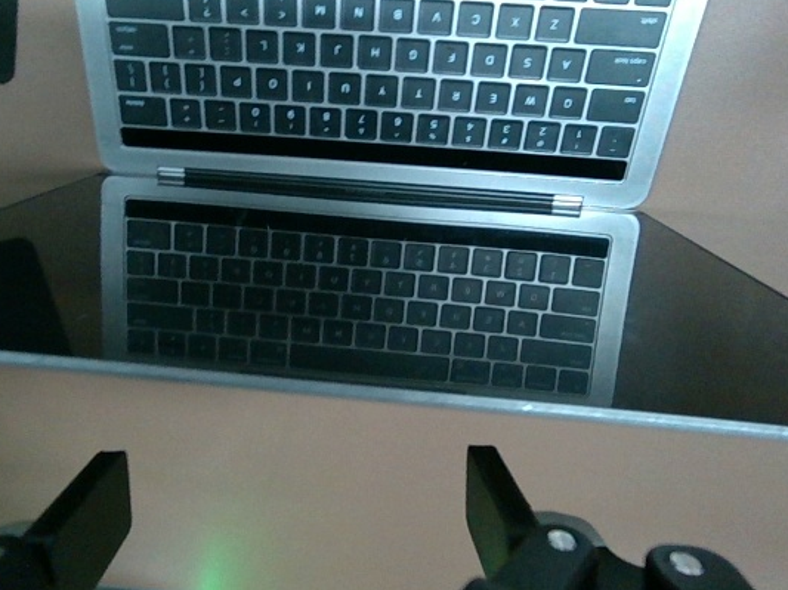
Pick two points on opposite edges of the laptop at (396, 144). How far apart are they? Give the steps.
Physical size ≈ 30.4 cm
Endpoints: (99, 144), (663, 144)
Size in pixels = 663 - 99 = 564 px
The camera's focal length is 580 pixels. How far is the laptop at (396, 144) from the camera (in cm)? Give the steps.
Distance = focal length × physical size / size in pixels = 580 × 30.4 / 564 = 31.3 cm
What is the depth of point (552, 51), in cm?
27.9
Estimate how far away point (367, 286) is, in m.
0.260
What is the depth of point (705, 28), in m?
0.272
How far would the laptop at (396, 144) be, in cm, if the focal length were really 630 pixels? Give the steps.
Distance = focal length × physical size / size in pixels = 630 × 30.4 / 564 = 34.0 cm
